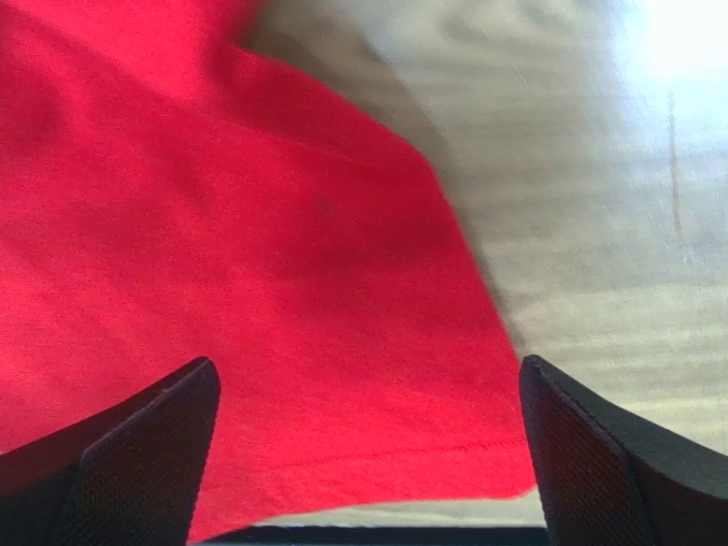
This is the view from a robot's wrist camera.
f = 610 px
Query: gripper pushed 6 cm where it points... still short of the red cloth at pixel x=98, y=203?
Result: no
